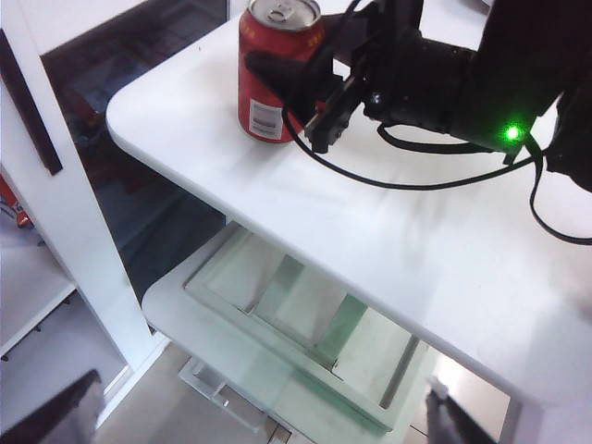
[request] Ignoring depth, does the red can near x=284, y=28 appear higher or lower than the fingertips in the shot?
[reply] Higher
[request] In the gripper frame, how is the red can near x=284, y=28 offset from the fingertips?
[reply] 0.007 m to the left; 0.056 m up; 0.258 m forward
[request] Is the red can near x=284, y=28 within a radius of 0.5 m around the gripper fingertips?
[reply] Yes
